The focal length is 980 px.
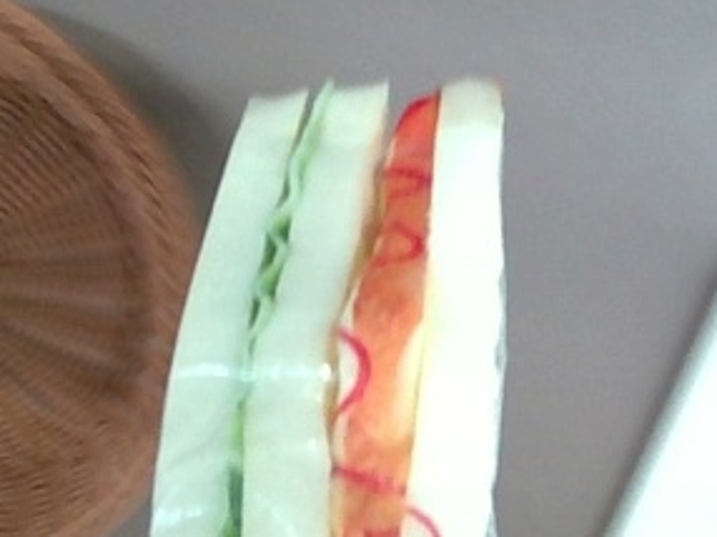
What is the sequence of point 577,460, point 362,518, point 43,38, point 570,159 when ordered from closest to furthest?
point 362,518 → point 43,38 → point 570,159 → point 577,460

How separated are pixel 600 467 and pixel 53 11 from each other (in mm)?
345

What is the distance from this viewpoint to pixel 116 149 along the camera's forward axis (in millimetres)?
454

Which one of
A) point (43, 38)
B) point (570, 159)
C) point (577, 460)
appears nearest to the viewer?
point (43, 38)

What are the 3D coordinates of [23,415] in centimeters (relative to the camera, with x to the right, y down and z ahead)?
(-16.2, 7.2, 49.0)

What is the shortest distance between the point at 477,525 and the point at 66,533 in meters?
0.386

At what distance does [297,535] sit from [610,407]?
0.391m

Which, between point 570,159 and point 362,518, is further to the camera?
point 570,159

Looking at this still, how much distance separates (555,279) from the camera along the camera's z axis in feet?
1.555

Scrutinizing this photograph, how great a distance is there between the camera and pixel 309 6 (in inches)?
17.87

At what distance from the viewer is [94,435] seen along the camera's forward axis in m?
0.485

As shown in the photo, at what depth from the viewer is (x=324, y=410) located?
0.126m

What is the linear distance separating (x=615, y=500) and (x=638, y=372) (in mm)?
70

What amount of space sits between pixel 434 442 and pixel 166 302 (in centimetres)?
36.2

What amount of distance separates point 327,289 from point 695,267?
0.377 metres

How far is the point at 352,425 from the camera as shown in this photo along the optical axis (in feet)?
0.408

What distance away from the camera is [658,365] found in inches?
18.91

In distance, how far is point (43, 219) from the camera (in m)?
0.473

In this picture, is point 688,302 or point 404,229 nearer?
point 404,229

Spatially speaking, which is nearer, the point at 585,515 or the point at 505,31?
the point at 505,31

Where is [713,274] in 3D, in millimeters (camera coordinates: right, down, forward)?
(177, 3, 470)

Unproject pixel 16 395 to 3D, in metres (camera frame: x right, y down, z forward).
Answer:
(-0.165, 0.062, 0.489)

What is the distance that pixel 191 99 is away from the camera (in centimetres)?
46.5
